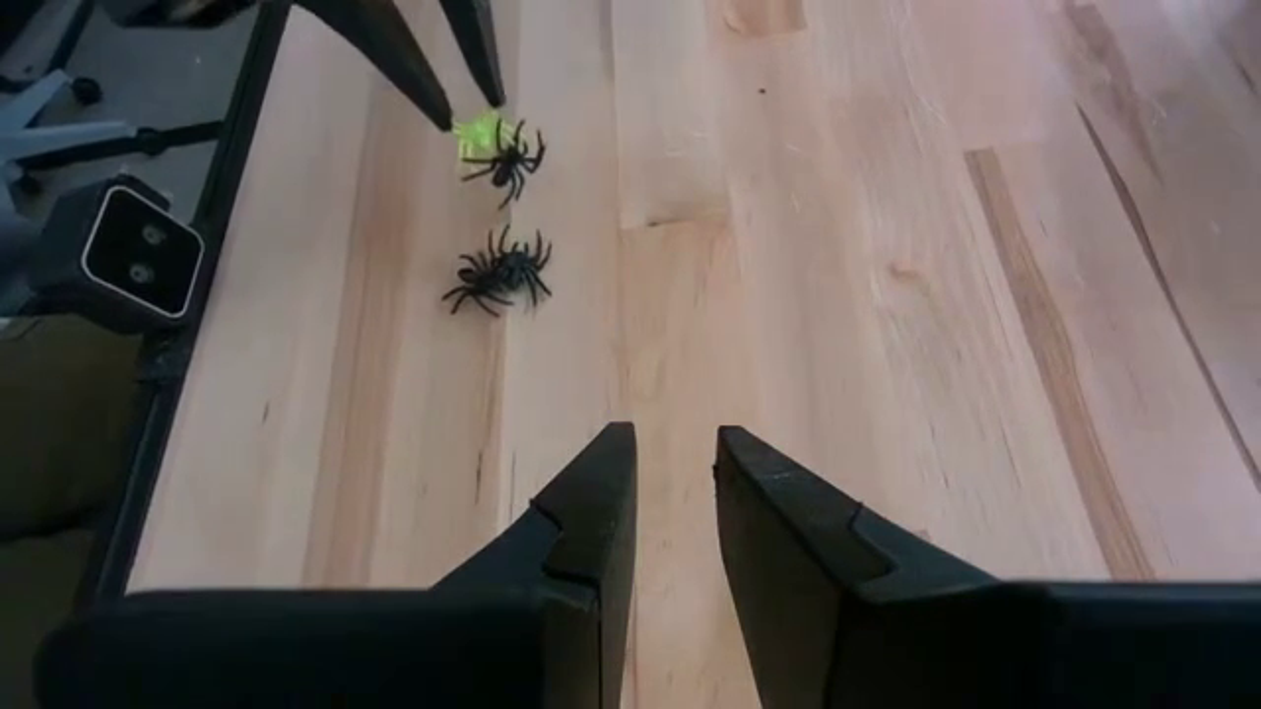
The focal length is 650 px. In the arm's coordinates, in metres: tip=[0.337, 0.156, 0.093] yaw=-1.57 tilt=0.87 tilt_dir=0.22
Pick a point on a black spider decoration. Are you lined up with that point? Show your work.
Black spider decoration: pixel (501, 268)
Spot straight below the gripper: (741, 560)
Offset right in the image ≈ -0.084 m
Offset up in the image ≈ 0.112 m
Image right, in the arm's axes = (cos(yaw), sin(yaw)) = (cos(-1.57), sin(-1.57)) = (0.001, -1.000)
Image up, in the arm's axes = (-sin(yaw), cos(yaw)) = (1.000, 0.001)
Move = offset right × image right + offset up × image up = -0.084 × (0.001, -1.000) + 0.112 × (1.000, 0.001) = (0.112, 0.084) m
New position = tip + move = (0.337, 0.156) + (0.112, 0.084) = (0.449, 0.240) m
Length of the move = √(0.112² + 0.084²) = 0.140 m
Lined up (within 0.02 m)? 0.140 ≥ 0.02, so no
